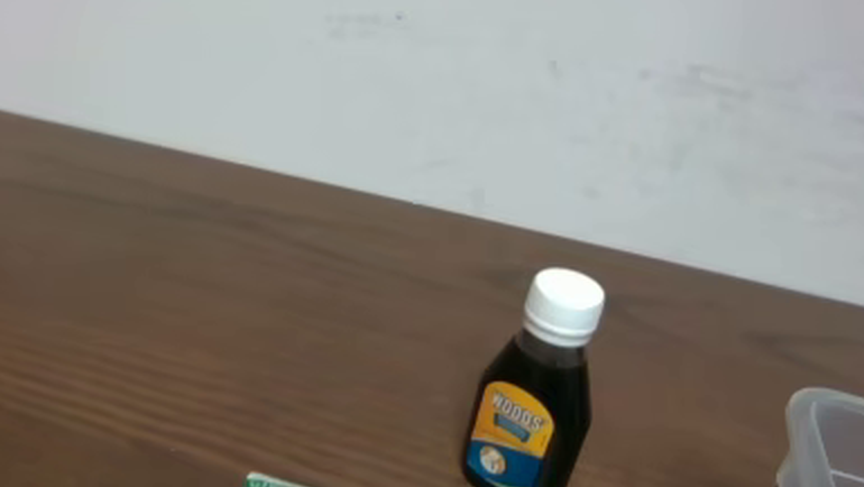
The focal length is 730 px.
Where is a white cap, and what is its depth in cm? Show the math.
Pixel: (559, 310)
Edge pixels: (528, 296), (598, 319)
Size in the image = √((598 - 528)² + (319 - 296)²) = 74 px
Real size ≈ 3.0 cm
Depth = focal length × real size / size in the image = 730 × 3.0 / 74 = 29.6 cm
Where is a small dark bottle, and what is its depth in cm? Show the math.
Pixel: (530, 423)
Edge pixels: (483, 375), (588, 402)
Size in the image = √((588 - 483)² + (402 - 375)²) = 108 px
Real size ≈ 4.6 cm
Depth = focal length × real size / size in the image = 730 × 4.6 / 108 = 31.1 cm
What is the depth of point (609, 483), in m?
0.37
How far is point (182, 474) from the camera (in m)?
0.33
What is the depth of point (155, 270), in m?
0.47
